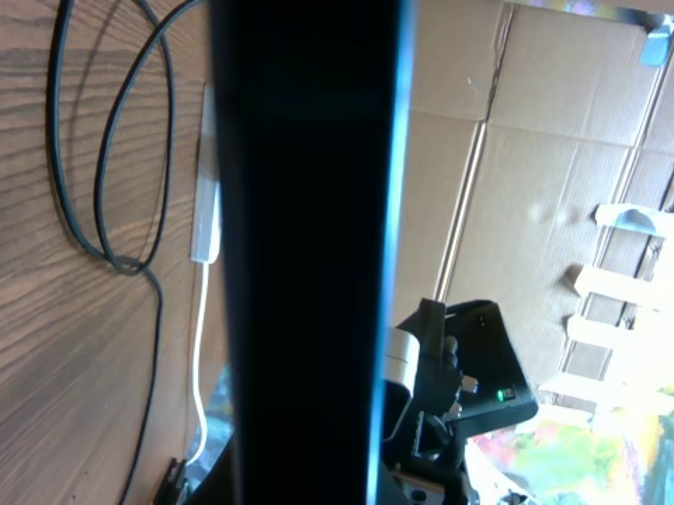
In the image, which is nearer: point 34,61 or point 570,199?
point 34,61

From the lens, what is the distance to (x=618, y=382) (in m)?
1.065

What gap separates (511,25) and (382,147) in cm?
95.6

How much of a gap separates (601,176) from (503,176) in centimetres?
19.5

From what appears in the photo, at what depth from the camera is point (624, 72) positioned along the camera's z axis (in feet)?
2.896

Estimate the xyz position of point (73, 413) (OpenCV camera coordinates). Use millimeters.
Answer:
(-173, 106, 288)

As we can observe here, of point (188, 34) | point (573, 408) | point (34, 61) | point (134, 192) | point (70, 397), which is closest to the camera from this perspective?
point (34, 61)

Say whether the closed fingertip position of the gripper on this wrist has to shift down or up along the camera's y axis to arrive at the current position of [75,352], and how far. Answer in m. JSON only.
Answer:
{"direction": "down", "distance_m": 0.030}

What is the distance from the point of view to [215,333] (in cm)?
75.5

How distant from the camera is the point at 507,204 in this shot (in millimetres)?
946

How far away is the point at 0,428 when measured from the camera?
0.694 ft

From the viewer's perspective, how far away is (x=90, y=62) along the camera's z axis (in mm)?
246

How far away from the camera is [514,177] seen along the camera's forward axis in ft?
3.058

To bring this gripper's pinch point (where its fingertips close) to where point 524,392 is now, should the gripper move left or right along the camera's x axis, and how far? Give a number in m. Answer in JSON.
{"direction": "right", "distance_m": 0.108}

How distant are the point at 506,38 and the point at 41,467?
0.936 meters

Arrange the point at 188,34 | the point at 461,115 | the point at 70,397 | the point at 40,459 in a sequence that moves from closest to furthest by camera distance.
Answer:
1. the point at 40,459
2. the point at 70,397
3. the point at 188,34
4. the point at 461,115

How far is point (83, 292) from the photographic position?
27.9 cm

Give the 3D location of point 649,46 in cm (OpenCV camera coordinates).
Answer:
(57.5, -37.9, 87.1)

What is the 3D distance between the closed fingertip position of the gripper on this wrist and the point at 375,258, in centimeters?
5.5

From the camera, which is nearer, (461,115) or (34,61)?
(34,61)

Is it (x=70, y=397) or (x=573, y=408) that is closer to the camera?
(x=70, y=397)

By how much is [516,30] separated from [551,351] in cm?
67.2

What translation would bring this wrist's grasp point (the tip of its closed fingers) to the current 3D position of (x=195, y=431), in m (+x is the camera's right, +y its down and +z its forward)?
(-0.224, 0.258, 0.633)

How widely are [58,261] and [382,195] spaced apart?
0.251 m

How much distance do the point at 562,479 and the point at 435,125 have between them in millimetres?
904

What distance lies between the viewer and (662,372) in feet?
3.481

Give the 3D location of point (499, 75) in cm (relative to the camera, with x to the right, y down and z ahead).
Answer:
(30.4, -33.5, 87.7)
